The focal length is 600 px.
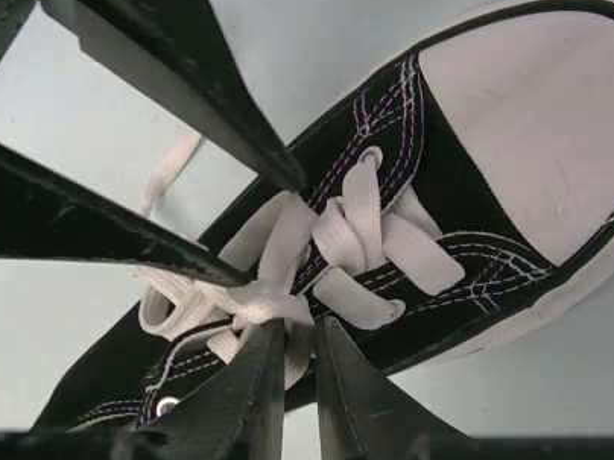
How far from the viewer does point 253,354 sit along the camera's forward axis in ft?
0.377

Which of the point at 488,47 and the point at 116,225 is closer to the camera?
the point at 116,225

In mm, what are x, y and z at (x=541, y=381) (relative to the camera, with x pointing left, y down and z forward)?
(-71, 46, 177)

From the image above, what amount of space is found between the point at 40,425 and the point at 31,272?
9.7 cm

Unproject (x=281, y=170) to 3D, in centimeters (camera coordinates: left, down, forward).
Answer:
(0.6, -1.5, 15.2)

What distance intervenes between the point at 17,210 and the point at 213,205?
140 millimetres

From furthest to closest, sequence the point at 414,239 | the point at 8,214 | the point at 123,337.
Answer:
the point at 123,337 → the point at 414,239 → the point at 8,214

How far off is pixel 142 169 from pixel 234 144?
0.122m

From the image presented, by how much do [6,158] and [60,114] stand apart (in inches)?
8.15

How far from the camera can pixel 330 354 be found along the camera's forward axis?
115 millimetres

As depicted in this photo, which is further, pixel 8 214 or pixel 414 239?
pixel 414 239

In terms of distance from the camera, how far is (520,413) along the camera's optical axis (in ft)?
0.586

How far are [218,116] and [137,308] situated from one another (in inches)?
3.99

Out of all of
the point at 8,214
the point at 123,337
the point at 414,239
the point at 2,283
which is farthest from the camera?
the point at 2,283

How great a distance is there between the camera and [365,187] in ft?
0.512

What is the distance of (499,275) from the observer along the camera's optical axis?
0.479 ft

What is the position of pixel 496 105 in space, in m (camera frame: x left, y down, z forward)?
(-0.046, -0.030, 0.147)

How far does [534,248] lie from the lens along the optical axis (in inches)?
5.57

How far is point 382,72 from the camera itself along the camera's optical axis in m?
0.177

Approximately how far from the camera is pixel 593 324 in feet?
0.562

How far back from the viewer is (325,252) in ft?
0.505

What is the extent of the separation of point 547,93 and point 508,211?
0.096 ft

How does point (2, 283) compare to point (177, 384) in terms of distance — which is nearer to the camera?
point (177, 384)
